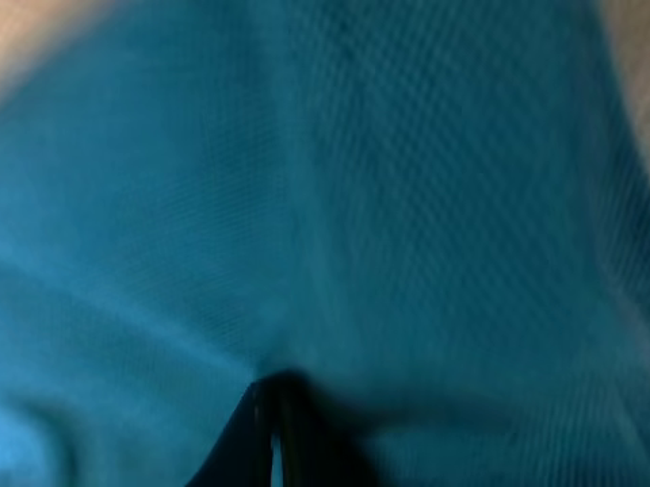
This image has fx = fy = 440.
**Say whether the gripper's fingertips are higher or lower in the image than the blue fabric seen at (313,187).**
Lower.

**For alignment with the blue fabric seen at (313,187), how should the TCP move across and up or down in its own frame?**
0.6 centimetres to the right and 4.4 centimetres up.

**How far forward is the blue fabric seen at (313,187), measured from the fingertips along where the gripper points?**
1.4 centimetres.

